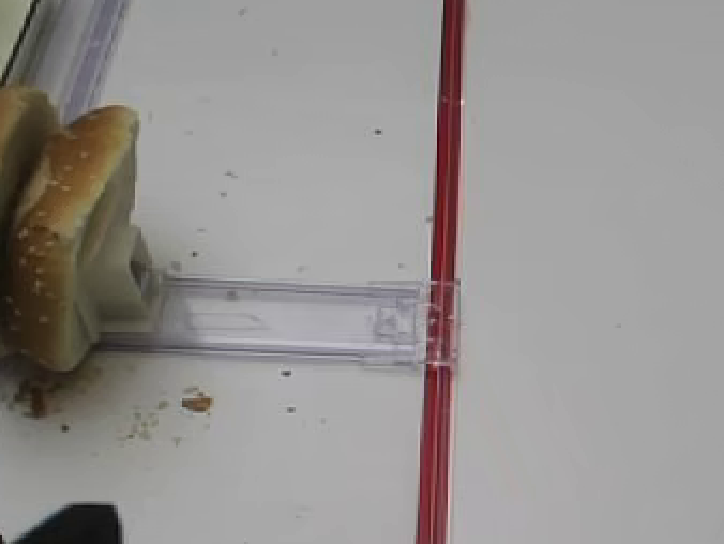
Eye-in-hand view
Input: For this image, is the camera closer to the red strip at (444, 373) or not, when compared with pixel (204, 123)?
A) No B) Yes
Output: B) Yes
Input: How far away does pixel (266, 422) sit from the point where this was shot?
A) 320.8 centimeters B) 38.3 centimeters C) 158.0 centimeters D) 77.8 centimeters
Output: B) 38.3 centimeters
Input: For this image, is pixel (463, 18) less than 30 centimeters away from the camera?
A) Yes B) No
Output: B) No
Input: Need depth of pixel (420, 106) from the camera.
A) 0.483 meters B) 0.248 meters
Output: A) 0.483 meters
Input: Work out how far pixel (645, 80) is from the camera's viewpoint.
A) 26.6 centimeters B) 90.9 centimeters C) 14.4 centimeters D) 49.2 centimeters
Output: D) 49.2 centimeters
